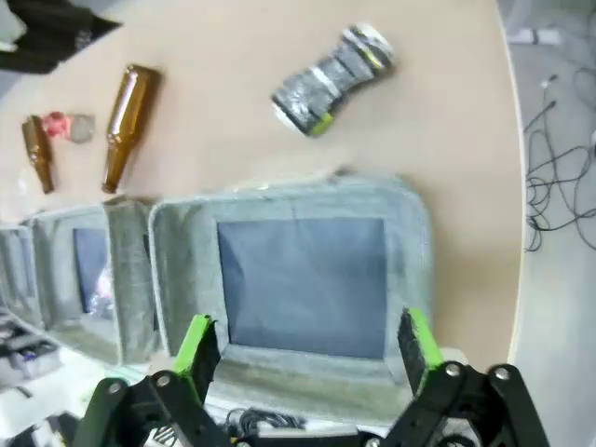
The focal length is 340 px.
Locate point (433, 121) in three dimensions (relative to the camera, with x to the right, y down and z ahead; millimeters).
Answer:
(138, -111, 315)

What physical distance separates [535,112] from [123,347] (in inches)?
50.86

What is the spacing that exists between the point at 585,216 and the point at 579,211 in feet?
0.101

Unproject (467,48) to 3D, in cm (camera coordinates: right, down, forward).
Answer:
(18.0, -19.2, 29.0)

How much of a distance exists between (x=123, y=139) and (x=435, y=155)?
410mm

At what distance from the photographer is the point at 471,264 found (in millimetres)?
317

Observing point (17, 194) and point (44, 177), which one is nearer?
point (44, 177)

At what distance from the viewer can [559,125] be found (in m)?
0.881

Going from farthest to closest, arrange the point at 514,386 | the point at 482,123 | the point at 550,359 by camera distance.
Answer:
1. the point at 550,359
2. the point at 482,123
3. the point at 514,386

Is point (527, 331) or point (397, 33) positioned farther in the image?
point (527, 331)

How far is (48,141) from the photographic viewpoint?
0.564 metres

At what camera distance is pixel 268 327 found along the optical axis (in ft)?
1.315

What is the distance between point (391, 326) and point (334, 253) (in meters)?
0.101

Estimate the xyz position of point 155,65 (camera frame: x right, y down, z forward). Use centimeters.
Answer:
(-21.6, -24.9, 43.9)

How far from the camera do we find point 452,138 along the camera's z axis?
31.0 centimetres

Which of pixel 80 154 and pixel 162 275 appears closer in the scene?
pixel 162 275

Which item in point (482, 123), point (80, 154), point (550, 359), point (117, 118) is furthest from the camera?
point (550, 359)

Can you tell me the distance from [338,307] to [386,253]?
8.1 cm

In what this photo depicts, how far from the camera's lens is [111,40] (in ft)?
1.559

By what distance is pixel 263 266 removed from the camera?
0.393 metres

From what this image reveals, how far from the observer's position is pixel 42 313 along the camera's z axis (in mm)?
483

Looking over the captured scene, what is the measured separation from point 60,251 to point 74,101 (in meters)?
0.293

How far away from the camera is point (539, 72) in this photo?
0.878m
